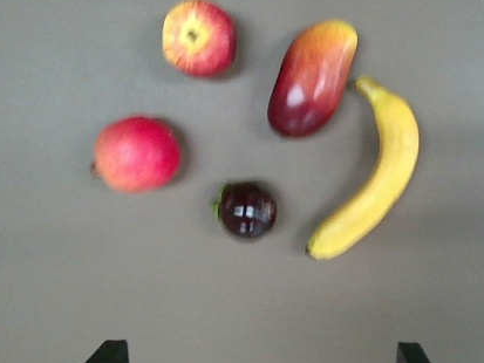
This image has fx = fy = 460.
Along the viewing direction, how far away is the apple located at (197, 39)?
15.9 inches
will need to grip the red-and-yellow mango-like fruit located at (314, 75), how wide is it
2.5 inches
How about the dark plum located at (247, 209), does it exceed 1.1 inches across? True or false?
True
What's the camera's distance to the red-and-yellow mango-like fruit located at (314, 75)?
16.3 inches
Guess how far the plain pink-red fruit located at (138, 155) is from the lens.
16.6 inches
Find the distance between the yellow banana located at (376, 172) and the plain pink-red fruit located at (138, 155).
9.0 inches
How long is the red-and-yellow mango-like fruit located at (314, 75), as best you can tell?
4.6 inches
